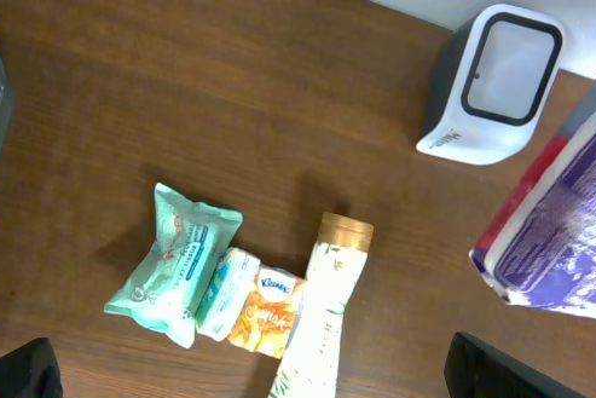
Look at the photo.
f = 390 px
[INFO] tool tip to the purple pack seen at (556, 253): 0.190m.
[INFO] the mint wipes pack seen at (158, 298) lateral side vs the fingertips: Left.
[INFO] jaw tips to the mint wipes pack seen at (158, 298) forward along the approach axis: 0.187m.
